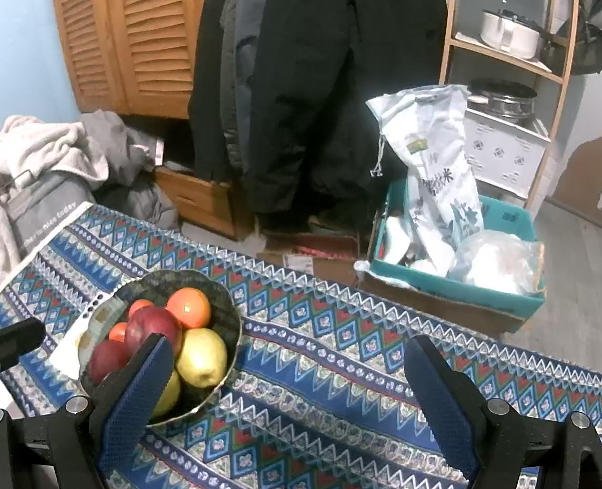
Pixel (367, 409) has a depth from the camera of fourteen inches.
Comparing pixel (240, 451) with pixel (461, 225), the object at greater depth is pixel (461, 225).
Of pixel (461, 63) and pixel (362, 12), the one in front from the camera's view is pixel (362, 12).
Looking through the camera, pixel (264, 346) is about sixteen inches away.
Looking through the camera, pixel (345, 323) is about seventeen inches away.
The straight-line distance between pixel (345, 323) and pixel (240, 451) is nine inches.
